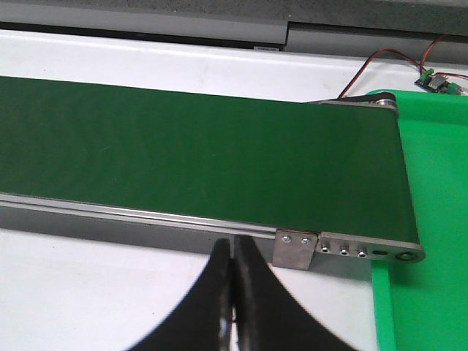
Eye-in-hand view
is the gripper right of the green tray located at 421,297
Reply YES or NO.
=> NO
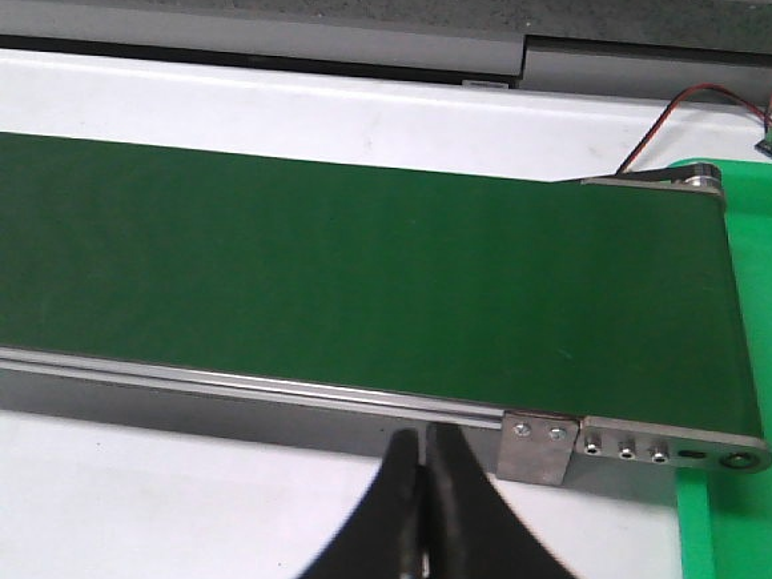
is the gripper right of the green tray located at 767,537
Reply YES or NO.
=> NO
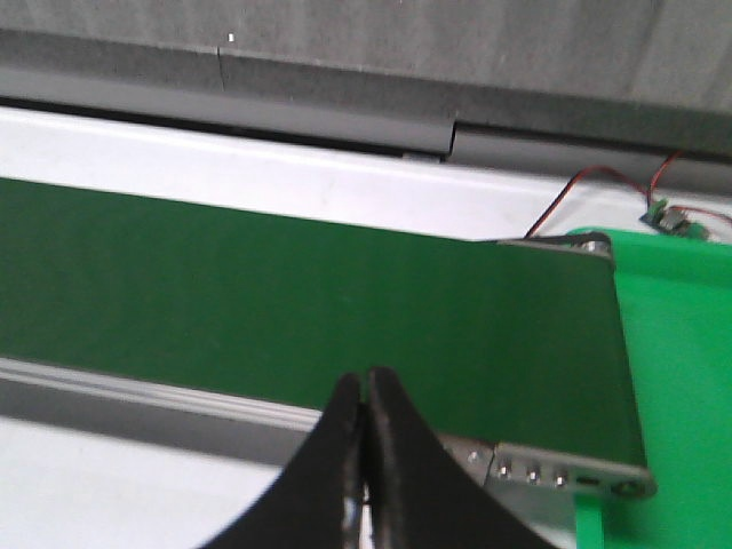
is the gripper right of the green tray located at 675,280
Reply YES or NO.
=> NO
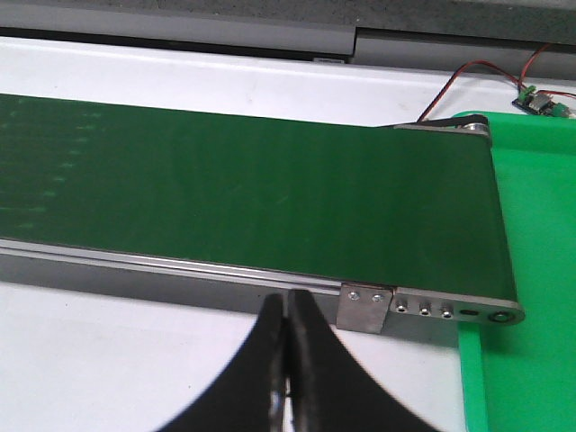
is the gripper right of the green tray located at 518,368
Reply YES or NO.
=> NO
